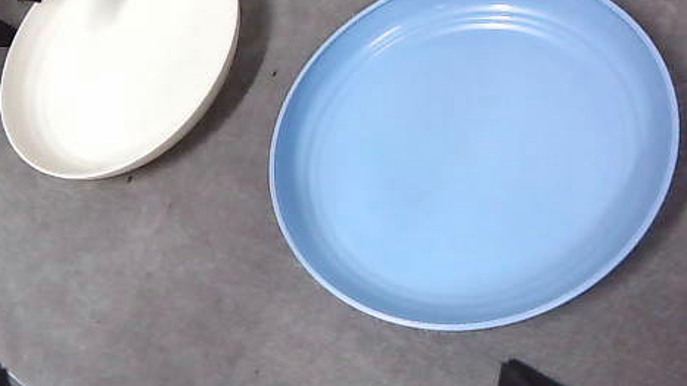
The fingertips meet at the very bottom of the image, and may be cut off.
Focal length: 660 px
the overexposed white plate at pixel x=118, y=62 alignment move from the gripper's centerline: 10.0 cm to the left / 0.5 cm up
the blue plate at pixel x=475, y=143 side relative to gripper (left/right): Right
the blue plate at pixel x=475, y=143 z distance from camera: 35.3 cm
